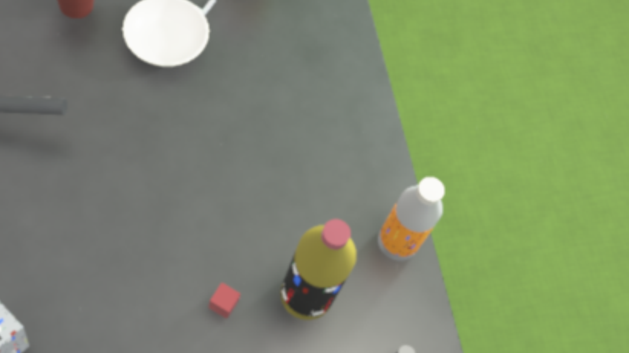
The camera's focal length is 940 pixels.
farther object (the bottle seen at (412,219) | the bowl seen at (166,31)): bowl
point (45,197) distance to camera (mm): 1200
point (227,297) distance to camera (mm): 1155
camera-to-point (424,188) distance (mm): 1110
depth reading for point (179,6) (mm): 1337
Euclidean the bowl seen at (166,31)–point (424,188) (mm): 464
